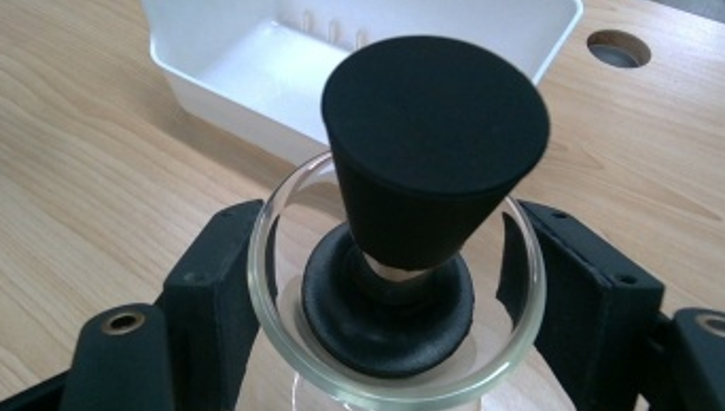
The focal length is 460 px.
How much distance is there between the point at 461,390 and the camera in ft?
0.243

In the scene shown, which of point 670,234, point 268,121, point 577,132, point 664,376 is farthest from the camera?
point 577,132

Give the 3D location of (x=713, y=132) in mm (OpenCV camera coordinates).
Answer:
(245, -51, 329)

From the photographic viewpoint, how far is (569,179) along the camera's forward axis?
30.1cm

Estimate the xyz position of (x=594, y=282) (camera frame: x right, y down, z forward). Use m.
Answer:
(0.037, 0.012, 0.075)

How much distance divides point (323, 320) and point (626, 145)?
30.8cm

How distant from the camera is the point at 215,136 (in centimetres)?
31.2

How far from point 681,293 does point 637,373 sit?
0.226m

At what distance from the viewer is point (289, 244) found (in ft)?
0.288

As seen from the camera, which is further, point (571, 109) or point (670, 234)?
point (571, 109)

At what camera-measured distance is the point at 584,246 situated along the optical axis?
8.3 centimetres

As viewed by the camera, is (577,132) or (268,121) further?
(577,132)

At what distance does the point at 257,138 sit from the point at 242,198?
1.51 inches

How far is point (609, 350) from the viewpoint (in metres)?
0.074

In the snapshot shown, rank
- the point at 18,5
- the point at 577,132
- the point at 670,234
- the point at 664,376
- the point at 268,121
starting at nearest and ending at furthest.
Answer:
the point at 664,376 < the point at 268,121 < the point at 670,234 < the point at 577,132 < the point at 18,5

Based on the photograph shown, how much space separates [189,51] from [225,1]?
0.156 ft

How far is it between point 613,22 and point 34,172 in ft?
1.521

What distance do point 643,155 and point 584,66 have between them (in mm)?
92

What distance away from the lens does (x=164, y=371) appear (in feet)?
0.183

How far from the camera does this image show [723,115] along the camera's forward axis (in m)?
0.340

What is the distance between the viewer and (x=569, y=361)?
0.270 feet

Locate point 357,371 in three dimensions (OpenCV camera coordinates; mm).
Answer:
(-1, 30, 82)

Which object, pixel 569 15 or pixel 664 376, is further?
pixel 569 15
